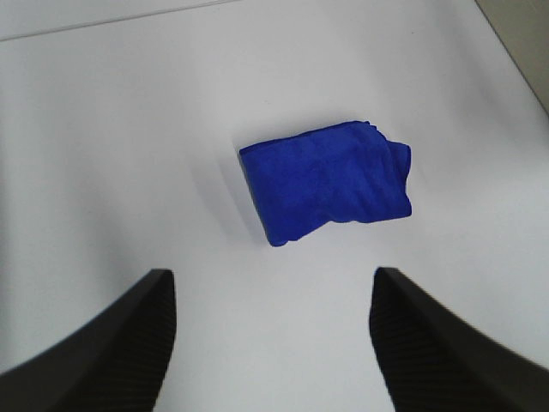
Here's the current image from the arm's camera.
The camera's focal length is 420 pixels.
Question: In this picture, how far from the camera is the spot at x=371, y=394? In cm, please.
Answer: Estimated at 44.6 cm.

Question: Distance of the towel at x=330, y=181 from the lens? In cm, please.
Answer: 42.5 cm.

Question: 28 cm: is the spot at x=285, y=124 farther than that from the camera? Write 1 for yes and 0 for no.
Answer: 1

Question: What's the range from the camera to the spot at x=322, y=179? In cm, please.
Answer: The camera is 42.2 cm from the spot at x=322, y=179.

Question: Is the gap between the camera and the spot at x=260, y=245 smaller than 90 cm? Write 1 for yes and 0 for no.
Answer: 1

